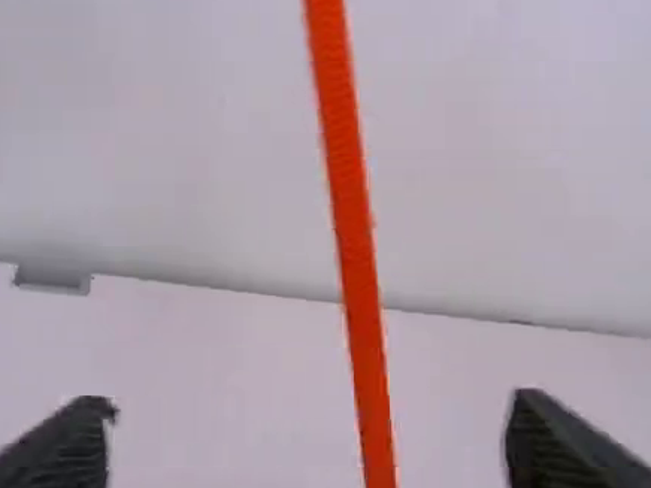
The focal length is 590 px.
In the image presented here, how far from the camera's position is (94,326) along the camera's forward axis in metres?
0.513

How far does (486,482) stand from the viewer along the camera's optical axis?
0.536 m

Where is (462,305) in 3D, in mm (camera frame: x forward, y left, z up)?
(740, -169, -75)

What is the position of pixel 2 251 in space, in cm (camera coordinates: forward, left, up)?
(54.2, 30.5, -0.7)

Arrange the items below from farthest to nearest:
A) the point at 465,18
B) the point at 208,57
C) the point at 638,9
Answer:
1. the point at 638,9
2. the point at 465,18
3. the point at 208,57

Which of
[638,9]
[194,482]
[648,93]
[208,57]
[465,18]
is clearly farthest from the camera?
[648,93]

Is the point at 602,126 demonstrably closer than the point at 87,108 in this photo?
No

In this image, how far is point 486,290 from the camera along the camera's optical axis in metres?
0.732

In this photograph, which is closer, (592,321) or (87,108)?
(87,108)

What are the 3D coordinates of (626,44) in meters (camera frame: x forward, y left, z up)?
(0.562, -0.291, 0.194)

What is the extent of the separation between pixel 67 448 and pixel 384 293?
0.625 meters

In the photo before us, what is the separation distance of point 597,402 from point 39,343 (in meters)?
0.598

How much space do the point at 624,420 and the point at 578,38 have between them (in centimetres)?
43.1

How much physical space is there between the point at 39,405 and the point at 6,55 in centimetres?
26.9

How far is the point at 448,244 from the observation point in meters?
0.669

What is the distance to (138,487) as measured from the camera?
41.7 cm

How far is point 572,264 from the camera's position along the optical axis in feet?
2.435

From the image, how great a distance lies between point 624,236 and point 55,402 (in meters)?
0.655

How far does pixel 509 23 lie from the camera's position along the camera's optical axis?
52.1 centimetres

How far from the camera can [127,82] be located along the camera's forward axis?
18.59 inches

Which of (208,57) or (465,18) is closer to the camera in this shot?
(208,57)

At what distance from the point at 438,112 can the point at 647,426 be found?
1.462 feet

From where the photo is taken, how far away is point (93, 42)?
1.464 ft
